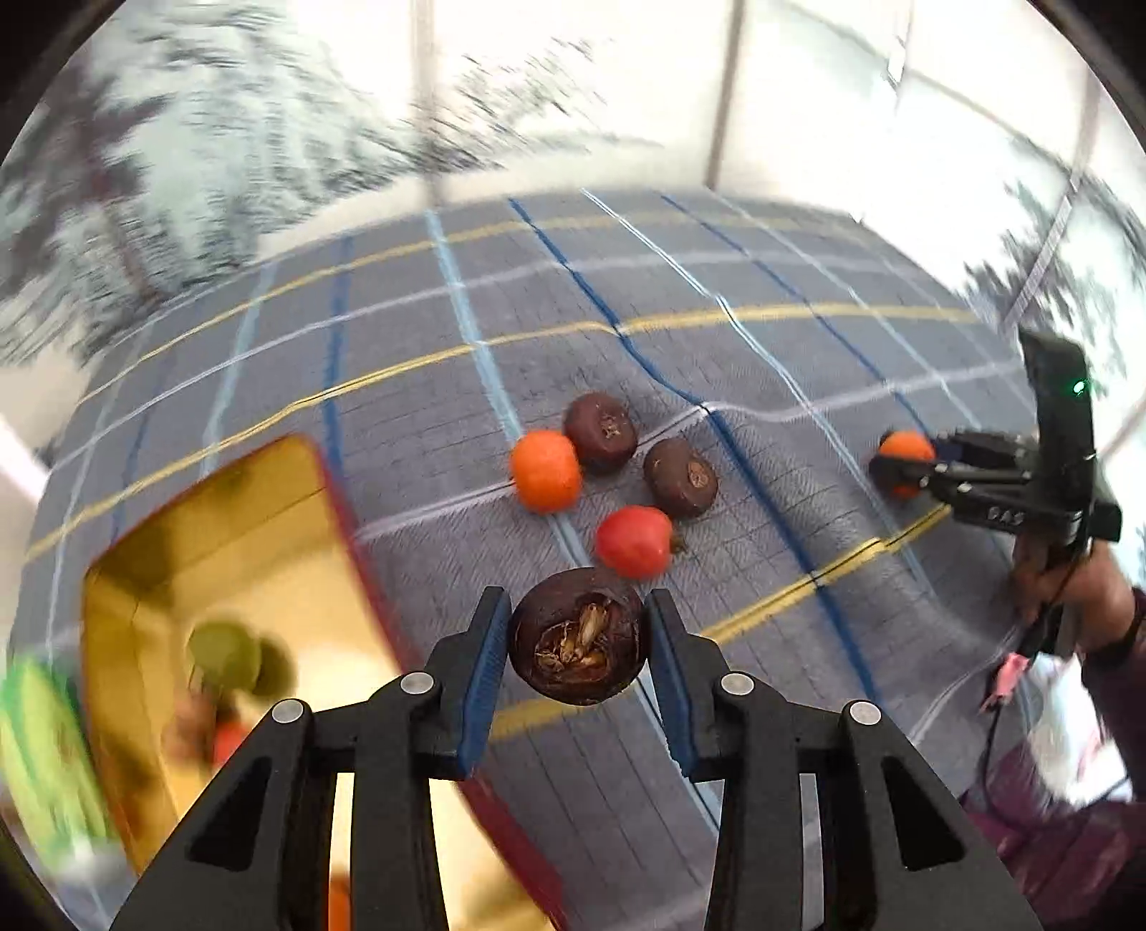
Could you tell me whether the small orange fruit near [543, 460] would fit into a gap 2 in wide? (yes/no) yes
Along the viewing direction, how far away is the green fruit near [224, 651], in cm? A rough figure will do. About 13 cm.
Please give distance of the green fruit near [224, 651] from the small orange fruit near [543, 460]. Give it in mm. Approximately 170 mm.
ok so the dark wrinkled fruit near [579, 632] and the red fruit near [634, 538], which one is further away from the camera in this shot The red fruit is the more distant one.
